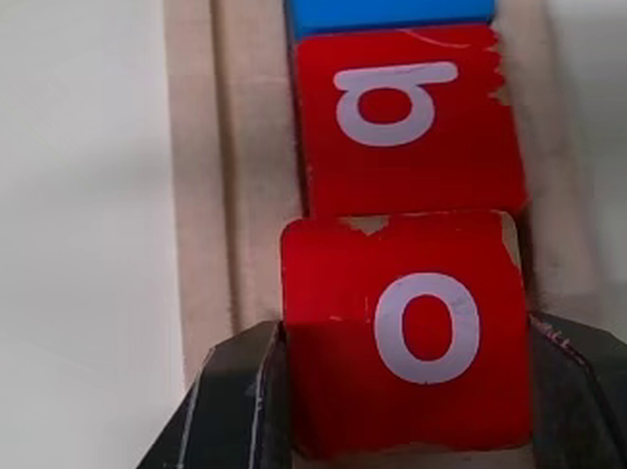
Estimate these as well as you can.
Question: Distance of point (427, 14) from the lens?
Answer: Approximately 0.115 m

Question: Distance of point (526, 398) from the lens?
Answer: Approximately 0.091 m

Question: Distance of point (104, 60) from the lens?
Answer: Approximately 0.124 m

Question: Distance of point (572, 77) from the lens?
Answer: Approximately 0.124 m

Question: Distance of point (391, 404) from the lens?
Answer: Approximately 0.090 m

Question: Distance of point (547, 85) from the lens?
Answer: Approximately 0.119 m

